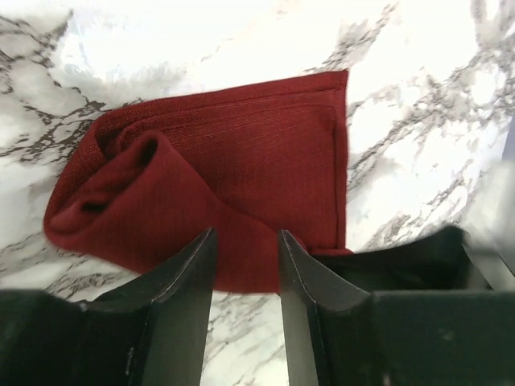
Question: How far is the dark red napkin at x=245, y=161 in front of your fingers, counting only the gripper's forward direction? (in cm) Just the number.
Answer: 5.8

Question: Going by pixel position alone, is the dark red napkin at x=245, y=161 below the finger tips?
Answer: no

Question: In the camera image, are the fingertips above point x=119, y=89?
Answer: no

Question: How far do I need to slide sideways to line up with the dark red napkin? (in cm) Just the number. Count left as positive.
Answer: 0.2

